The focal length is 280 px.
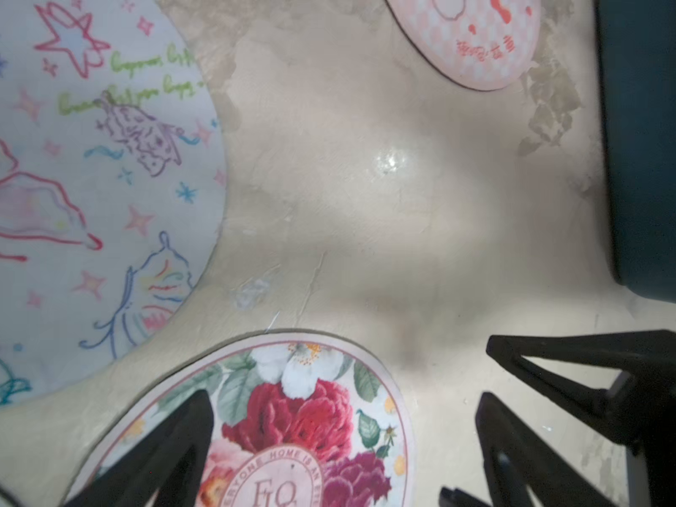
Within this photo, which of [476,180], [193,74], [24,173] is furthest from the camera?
[476,180]

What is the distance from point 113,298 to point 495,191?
24.2cm

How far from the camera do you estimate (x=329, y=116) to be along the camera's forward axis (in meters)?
0.158

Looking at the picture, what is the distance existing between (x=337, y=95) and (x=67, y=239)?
139 millimetres

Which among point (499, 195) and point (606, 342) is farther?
point (499, 195)

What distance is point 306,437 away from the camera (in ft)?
0.510

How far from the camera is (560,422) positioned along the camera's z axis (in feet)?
0.823

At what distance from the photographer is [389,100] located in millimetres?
174

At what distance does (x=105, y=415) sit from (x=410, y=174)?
0.189 m

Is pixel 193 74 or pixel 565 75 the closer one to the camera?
pixel 193 74

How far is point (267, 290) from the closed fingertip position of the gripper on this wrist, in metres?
0.072

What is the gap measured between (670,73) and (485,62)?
17.6cm

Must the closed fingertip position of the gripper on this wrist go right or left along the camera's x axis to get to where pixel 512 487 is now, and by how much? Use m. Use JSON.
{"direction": "right", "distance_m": 0.044}

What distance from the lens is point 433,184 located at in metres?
0.188

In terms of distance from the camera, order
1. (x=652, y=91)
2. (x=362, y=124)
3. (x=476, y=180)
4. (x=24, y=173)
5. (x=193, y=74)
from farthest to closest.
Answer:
1. (x=652, y=91)
2. (x=476, y=180)
3. (x=362, y=124)
4. (x=193, y=74)
5. (x=24, y=173)

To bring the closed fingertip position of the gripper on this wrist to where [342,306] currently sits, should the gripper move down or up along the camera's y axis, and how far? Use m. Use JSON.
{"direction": "up", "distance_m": 0.020}

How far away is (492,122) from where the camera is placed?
0.211 m

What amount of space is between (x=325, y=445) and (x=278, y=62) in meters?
0.194

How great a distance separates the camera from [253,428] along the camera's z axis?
145 millimetres

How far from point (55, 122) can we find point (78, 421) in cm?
11.0

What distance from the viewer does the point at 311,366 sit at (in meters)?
0.156

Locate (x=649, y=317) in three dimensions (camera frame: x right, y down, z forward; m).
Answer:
(0.376, 0.072, 0.324)

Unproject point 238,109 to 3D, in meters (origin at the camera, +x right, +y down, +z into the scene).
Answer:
(-0.048, -0.066, 0.140)

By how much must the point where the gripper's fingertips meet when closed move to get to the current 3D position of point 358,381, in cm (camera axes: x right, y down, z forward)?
(0.7, 2.2, 7.1)

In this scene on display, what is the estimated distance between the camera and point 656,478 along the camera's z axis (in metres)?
0.132

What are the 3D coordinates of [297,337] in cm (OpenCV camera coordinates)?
(-2.1, 4.2, 15.3)

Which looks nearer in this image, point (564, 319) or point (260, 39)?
point (260, 39)
